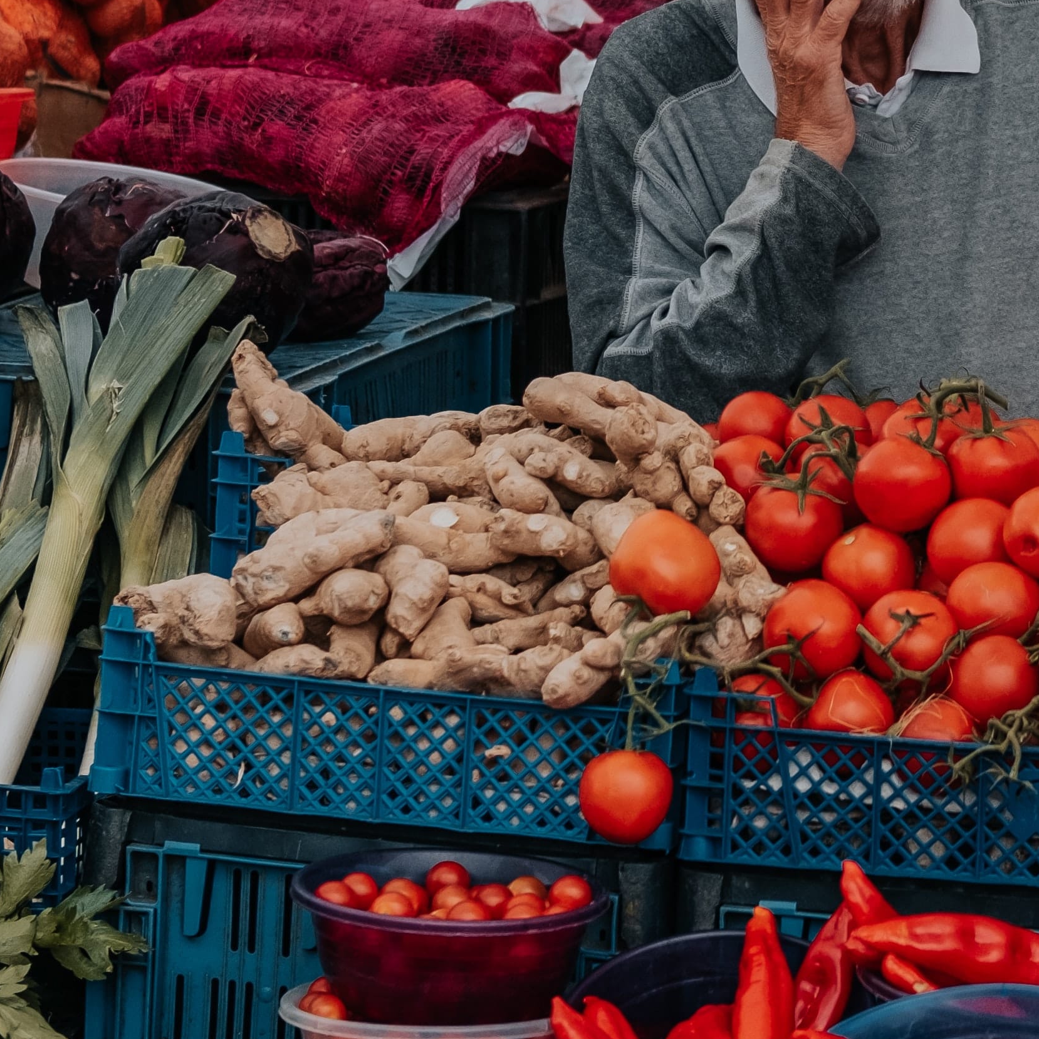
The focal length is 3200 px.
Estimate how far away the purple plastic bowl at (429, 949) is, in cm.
324.8
